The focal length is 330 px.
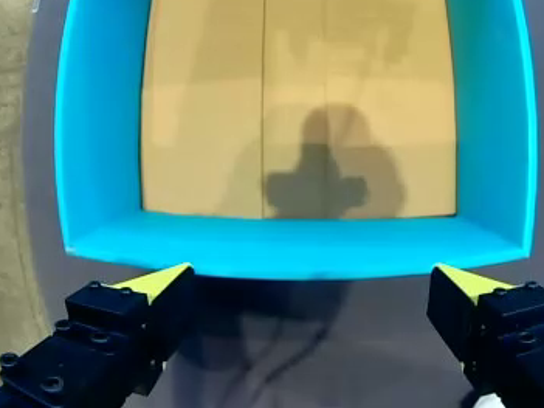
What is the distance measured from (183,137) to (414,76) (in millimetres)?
258

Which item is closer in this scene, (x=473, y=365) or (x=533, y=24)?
(x=473, y=365)

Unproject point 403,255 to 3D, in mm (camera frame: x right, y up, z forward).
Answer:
(93, -40, 222)

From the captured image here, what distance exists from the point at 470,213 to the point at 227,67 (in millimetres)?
298

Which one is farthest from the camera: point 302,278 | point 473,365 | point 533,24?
point 533,24

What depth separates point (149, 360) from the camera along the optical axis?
0.081 metres

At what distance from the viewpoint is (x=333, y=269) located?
8.34 inches

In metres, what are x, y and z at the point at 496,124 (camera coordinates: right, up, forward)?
(0.188, 0.060, 0.223)

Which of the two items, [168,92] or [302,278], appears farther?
[168,92]

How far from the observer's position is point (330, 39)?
308 millimetres

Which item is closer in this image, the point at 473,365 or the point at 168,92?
the point at 473,365

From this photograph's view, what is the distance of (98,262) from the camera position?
0.397 m

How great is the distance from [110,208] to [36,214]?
0.728 feet

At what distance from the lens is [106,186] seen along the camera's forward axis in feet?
0.964

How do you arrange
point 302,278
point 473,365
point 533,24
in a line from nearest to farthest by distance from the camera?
point 473,365 < point 302,278 < point 533,24

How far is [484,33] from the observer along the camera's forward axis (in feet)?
0.710

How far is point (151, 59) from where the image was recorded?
334 mm

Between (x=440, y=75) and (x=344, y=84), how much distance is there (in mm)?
109

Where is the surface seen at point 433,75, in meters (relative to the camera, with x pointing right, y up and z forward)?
(0.172, 0.134, 0.300)

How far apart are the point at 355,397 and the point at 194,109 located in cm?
42.1

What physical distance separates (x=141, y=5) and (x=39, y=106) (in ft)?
0.723

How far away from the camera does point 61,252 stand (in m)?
0.406

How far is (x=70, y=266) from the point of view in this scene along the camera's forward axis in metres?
0.407
